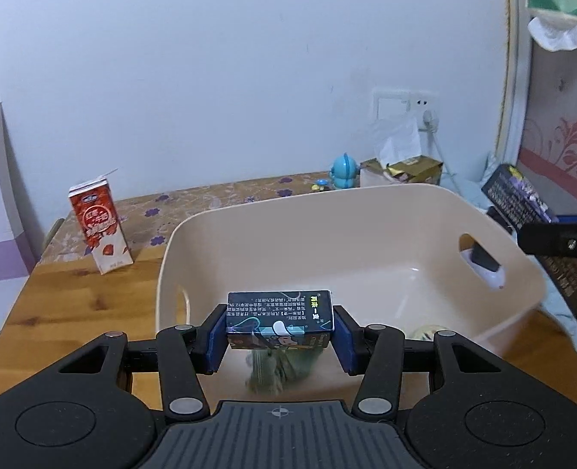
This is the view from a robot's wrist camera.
- farthest of the point at column 100, row 77 and the red milk carton: the point at column 100, row 77
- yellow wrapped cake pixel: no yellow wrapped cake visible
- farther target (the point at column 261, row 105, the point at column 468, row 366): the point at column 261, row 105
- range to the wooden table near column 76, row 294: 38.1 centimetres
- pixel of the beige bin: column 367, row 212
